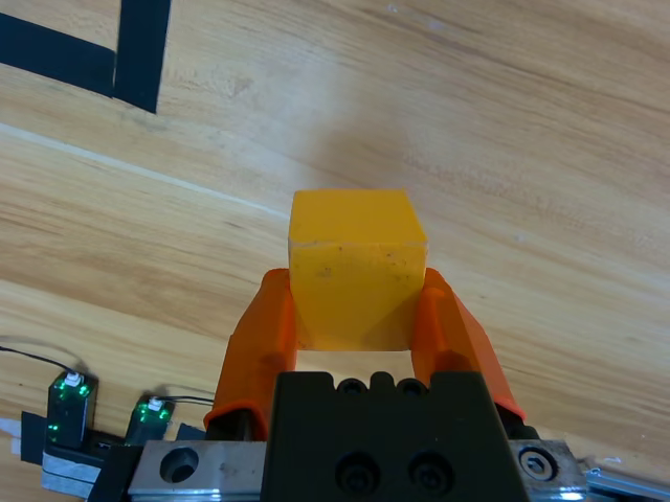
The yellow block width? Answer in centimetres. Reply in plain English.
The yellow block is roughly 4.1 cm across.
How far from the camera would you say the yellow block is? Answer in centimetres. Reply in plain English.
Looking through the camera, the yellow block is about 12.1 cm away.
